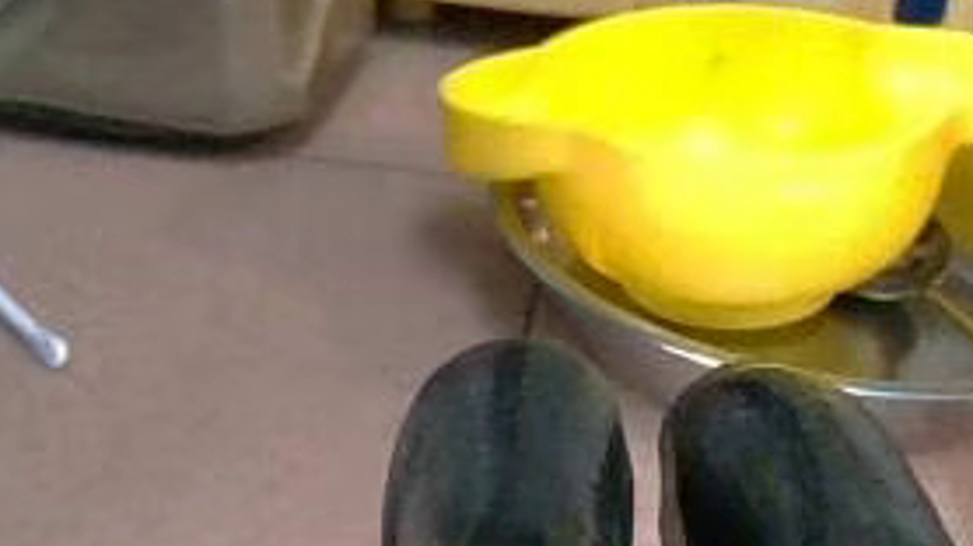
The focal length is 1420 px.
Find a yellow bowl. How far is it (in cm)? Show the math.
Pixel: (740, 159)
Edges: (456, 166), (943, 166)
Apparent size = 943 − 456 = 487 px
True size ≈ 11.0 cm
Depth = focal length × true size / apparent size = 1420 × 11.0 / 487 = 32.1 cm
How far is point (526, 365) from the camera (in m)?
0.10
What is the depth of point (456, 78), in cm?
33.5
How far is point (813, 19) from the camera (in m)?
0.37
